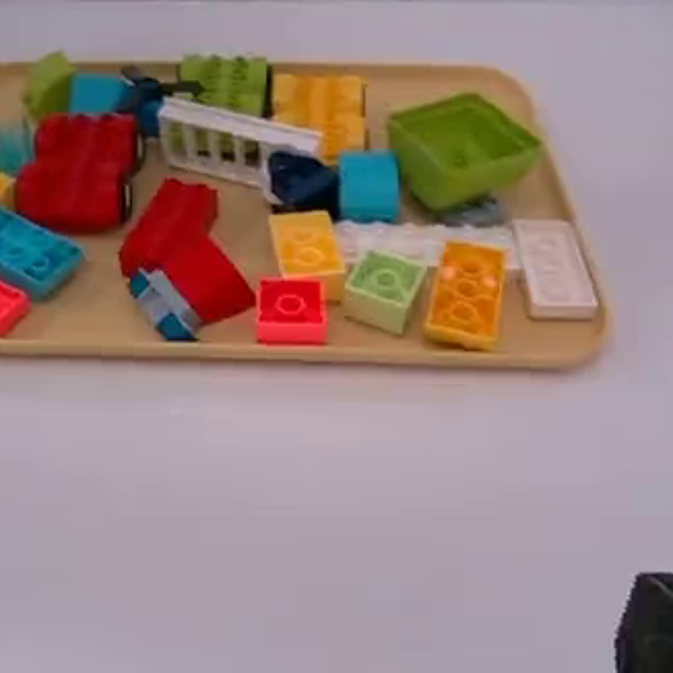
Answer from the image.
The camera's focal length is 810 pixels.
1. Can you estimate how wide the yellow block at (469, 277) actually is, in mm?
I'd estimate 32 mm.
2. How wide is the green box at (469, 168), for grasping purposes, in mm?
Around 73 mm across.
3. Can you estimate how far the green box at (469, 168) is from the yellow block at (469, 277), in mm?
It comes to 61 mm.
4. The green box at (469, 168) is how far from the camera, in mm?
The camera is 418 mm from the green box at (469, 168).
